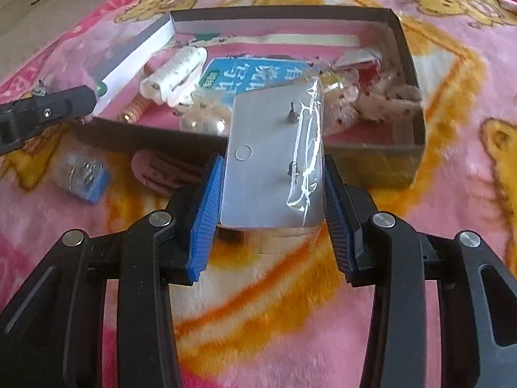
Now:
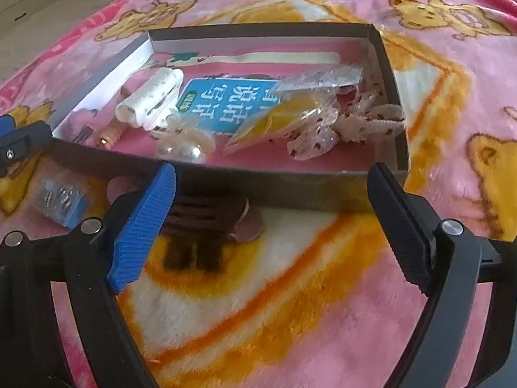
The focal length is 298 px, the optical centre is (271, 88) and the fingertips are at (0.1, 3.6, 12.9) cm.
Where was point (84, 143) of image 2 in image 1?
[108, 117]
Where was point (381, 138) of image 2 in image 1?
[399, 118]
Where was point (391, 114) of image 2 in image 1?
[409, 95]
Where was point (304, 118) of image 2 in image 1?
[326, 93]
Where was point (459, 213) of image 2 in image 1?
[472, 192]
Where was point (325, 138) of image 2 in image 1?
[346, 115]
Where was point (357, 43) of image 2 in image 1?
[376, 27]
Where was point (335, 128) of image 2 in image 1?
[355, 106]
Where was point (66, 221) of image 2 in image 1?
[88, 195]
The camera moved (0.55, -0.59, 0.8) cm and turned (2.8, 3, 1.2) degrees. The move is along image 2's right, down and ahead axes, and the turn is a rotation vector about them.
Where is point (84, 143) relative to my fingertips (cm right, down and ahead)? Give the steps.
Same point in image 1: (108, 117)
Lens distortion: too large to triangulate
Depth: about 22.7 cm
Right of the camera: about -16.9 cm
Down from the camera: about 4.9 cm
Offset = (right, down, depth) - fingertips = (-16.9, 4.9, 22.7) - (0.1, 3.6, 12.9) = (-17.0, 1.3, 9.8) cm
Between the fingers? no
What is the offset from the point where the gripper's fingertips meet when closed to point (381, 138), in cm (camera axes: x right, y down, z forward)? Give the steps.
Same point in image 1: (399, 118)
Lens distortion: too large to triangulate
Depth: about 17.8 cm
Right of the camera: about 6.9 cm
Down from the camera: about 3.2 cm
Offset = (right, down, depth) - fingertips = (6.9, 3.2, 17.8) - (0.1, 3.6, 12.9) = (6.8, -0.4, 4.9) cm
Between the fingers? no
